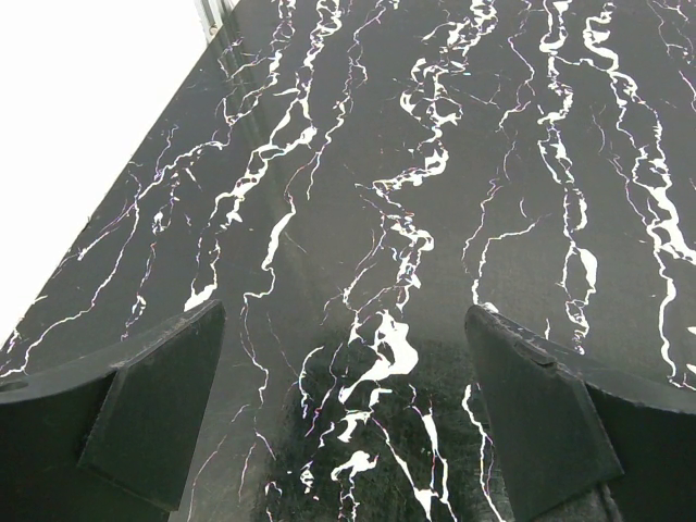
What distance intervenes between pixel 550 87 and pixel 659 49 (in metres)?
0.111

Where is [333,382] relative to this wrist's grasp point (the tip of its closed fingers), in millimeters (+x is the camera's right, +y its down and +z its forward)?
(-7, 44, 79)

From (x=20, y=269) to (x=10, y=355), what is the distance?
0.065 meters

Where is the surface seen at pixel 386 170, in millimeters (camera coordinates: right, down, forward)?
(27, -70, 314)

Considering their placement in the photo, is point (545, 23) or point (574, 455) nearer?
point (574, 455)

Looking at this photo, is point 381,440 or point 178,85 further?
point 178,85

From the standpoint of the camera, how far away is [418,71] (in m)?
0.379

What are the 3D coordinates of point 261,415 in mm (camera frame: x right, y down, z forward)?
(-46, 79, 222)

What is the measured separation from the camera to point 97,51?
0.344m

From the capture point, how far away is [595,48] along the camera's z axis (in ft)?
1.231

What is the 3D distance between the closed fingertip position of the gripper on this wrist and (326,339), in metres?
0.097

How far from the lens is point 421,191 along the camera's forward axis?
0.979ft

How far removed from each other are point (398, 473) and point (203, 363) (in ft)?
0.395

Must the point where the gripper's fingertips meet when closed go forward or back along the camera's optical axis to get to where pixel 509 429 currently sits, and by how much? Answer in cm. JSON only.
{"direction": "back", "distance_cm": 3.8}

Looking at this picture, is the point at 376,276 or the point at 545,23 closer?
the point at 376,276

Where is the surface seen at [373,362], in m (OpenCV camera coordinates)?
(0.013, 0.054, 0.233)

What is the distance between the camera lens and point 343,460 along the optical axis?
20.7 cm

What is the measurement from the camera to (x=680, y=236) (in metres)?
0.260

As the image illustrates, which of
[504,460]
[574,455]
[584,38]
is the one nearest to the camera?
[574,455]

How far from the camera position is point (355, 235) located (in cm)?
28.3

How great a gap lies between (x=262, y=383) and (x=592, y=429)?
7.28 inches

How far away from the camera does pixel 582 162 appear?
301 mm

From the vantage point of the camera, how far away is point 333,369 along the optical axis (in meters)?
0.233

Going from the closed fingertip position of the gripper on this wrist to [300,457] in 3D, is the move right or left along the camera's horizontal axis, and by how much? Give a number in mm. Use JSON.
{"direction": "left", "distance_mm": 22}

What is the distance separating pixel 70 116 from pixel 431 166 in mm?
281

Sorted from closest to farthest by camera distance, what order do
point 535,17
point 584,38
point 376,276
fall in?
point 376,276, point 584,38, point 535,17

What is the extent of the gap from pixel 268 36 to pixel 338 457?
40.9 cm
